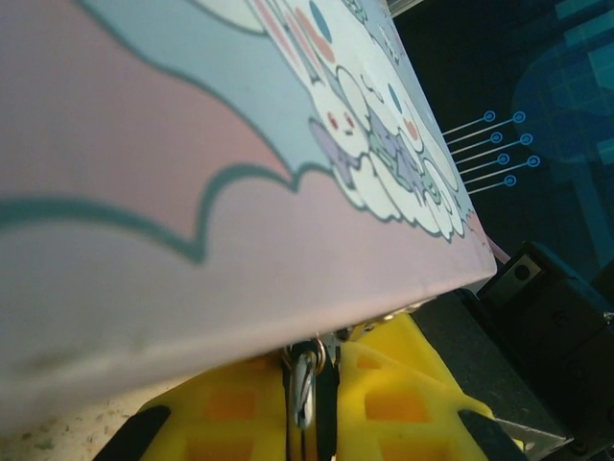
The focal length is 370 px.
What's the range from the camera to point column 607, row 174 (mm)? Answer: Roughly 539 mm
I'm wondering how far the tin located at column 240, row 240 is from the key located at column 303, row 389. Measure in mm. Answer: Roughly 29 mm
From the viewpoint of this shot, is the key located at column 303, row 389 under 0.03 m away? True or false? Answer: False
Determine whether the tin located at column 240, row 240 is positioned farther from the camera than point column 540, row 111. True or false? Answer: False
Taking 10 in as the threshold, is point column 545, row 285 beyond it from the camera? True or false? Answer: False
